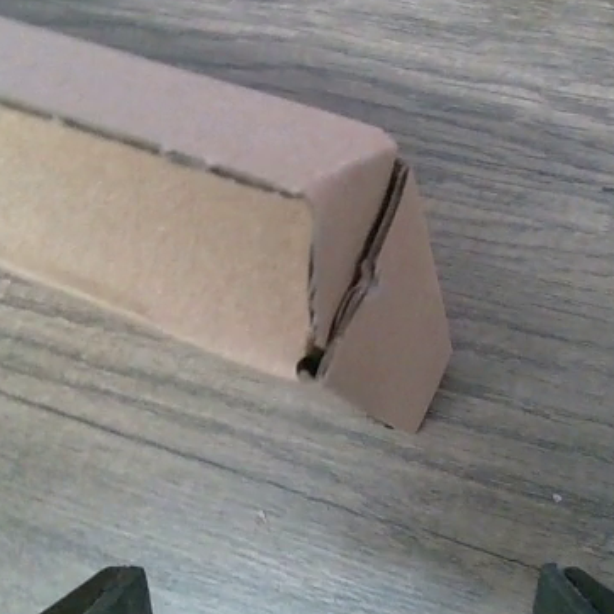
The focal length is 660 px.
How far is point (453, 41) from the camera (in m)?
0.237
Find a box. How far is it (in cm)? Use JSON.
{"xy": [238, 219], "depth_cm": 6.6}
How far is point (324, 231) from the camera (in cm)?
6.7
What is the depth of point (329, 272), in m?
0.073
